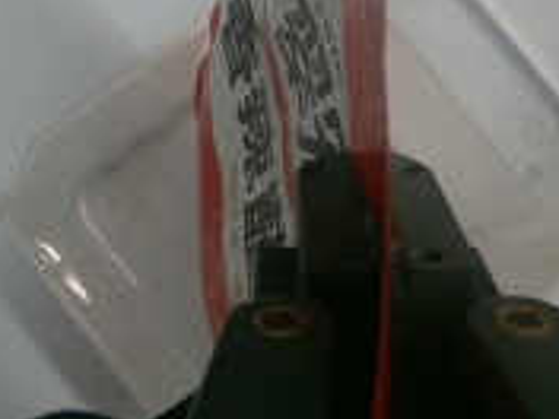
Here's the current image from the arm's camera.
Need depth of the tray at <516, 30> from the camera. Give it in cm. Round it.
Around 33 cm.
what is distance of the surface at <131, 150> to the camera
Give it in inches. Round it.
It's 12 in away.
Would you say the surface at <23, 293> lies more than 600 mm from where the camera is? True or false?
false
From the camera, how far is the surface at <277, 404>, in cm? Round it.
The surface at <277, 404> sits about 6 cm away.
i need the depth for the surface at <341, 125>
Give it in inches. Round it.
4 in from the camera.
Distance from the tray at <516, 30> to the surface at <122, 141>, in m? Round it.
Best guess: 0.20 m.
